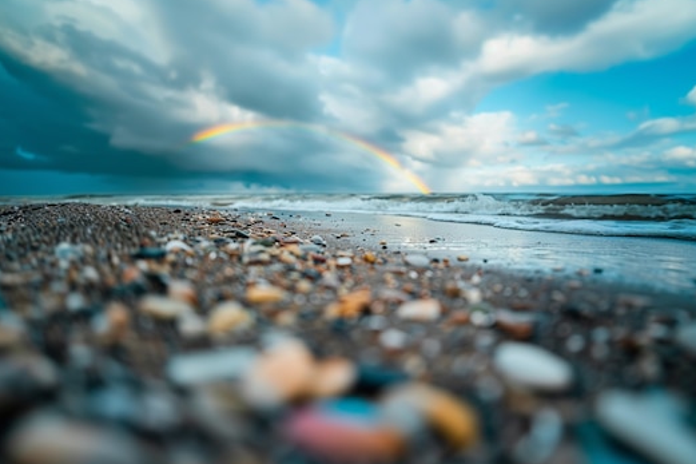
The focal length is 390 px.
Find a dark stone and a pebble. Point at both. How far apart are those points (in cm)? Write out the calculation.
Dark stone: at (377, 379), depth: about 13.9 cm
Pebble: at (346, 433), depth: about 11.4 cm
Difference across the image: about 1.1 cm
Depth difference = 13.9 - 11.4 = 2.5 cm
Distance = sqrt(difference across the image^2 + depth difference^2) = sqrt(1.1^2 + 2.5^2) = 2.7 cm
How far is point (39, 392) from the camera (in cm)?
11.5
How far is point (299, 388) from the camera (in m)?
0.130
